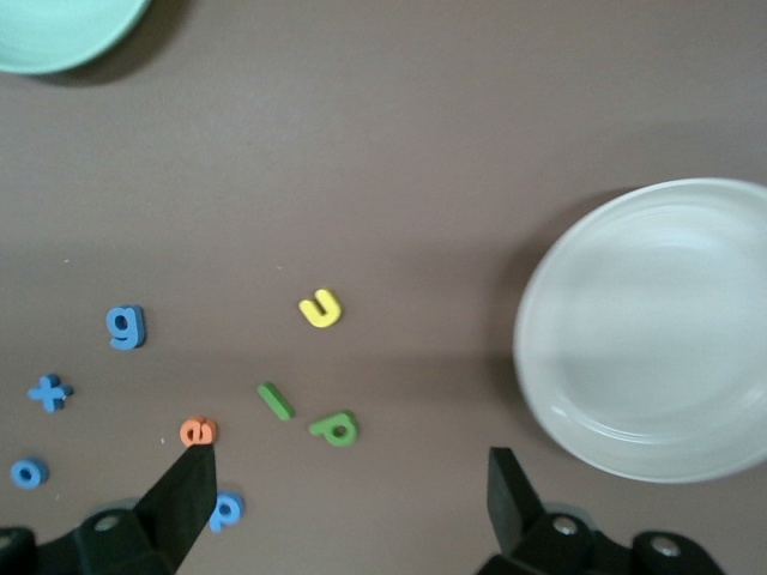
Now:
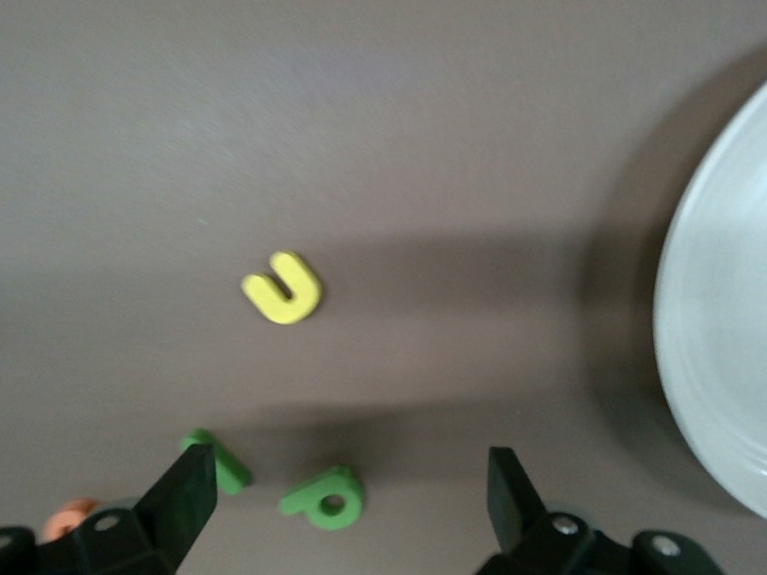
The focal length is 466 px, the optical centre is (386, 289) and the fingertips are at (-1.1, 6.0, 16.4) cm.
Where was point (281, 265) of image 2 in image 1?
[320, 296]
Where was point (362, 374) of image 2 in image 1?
[362, 357]
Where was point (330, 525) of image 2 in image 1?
[338, 443]
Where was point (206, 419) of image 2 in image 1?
[272, 377]
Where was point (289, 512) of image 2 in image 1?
[314, 432]
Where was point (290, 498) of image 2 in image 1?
[315, 425]
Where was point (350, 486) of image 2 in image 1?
[351, 421]
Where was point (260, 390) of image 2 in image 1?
[303, 362]
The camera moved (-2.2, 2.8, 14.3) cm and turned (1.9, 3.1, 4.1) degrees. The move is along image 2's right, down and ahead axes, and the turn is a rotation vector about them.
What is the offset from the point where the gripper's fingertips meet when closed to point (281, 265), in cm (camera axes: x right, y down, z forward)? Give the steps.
Same point in image 1: (320, 296)
Lens distortion: small
Without the rotation = (320, 296) rotated by (-1.9, -3.1, -4.1) degrees = (295, 317)
Disparity in y = 317 - 265 = 52 px
Pixels from centre = 317 - 289 = 28 px
Depth = (focal length * move down - pixels from centre * move ahead) / disparity = (466 * 2.8 - 28 * 14.3) / 52 = (1304.8 - 400.4) / 52 = 904.4 / 52 = 17.4 cm
Right of the camera = (x - centre x) * depth / focal length = (281 - 386) * 17.4 / 466 = -3.9 cm
Down from the camera = (y - centre y) * depth / focal length = (265 - 289) * 17.4 / 466 = -0.9 cm
From the fingertips = (right, down, depth) - fingertips = (-3.9, -0.9, 17.4) - (-1.1, 6.0, 16.4) = (-2.8, -6.9, 1.0) cm
If I closed now, would that point be between the fingertips? no
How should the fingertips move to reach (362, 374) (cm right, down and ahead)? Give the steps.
Same point in image 1: (362, 357)
Lens distortion: small
Without the rotation = (362, 357) rotated by (-1.9, -3.1, -4.1) degrees = (342, 376)
Disparity in x = 342 - 362 = -20 px
Pixels from centre = 342 - 386 = -44 px
Depth = (focal length * move right - pixels from centre * move ahead) / disparity = (466 * (-2.2) - (-44) * 14.3) / (-20) = (-1025.2 - (-629.2)) / (-20) = -396 / (-20) = 19.8 cm
Right of the camera = (x - centre x) * depth / focal length = (362 - 386) * 19.8 / 466 = -1.0 cm
Down from the camera = (y - centre y) * depth / focal length = (374 - 289) * 19.8 / 466 = 3.6 cm
From the fingertips = (right, down, depth) - fingertips = (-1.0, 3.6, 19.8) - (-1.1, 6.0, 16.4) = (0.1, -2.4, 3.4) cm
If I closed now, would that point be between the fingertips? no
